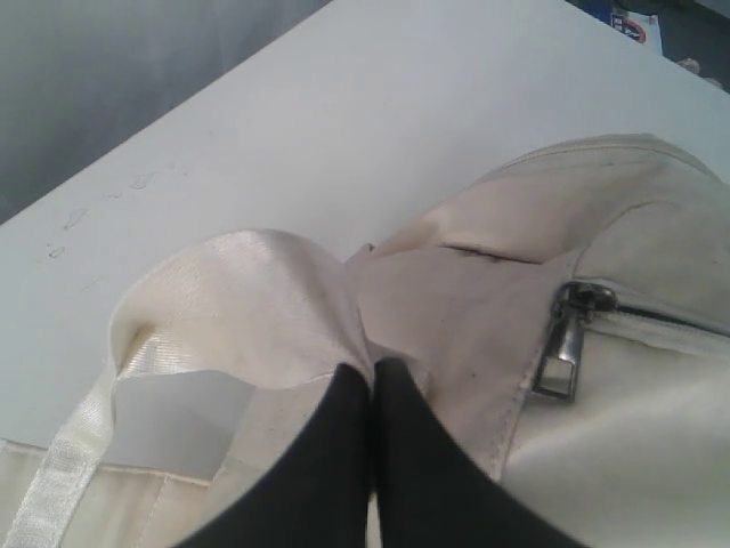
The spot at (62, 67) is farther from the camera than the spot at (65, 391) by 4.9 in.
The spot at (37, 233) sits 15.8 in from the camera.
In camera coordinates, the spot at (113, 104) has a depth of 20.3 in.
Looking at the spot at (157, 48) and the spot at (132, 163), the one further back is the spot at (157, 48).
